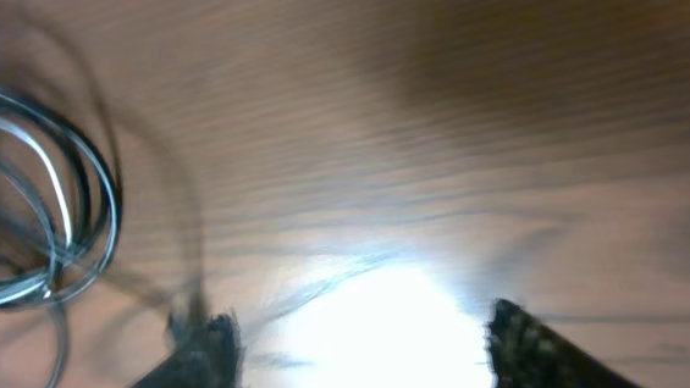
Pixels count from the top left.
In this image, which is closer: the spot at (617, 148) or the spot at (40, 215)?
spot at (617, 148)

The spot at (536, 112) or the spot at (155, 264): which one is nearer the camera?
spot at (536, 112)

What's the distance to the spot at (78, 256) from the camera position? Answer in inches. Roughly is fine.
10

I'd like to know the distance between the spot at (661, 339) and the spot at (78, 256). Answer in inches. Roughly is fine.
13

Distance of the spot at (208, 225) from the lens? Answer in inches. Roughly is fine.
9

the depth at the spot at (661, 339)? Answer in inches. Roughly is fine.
7

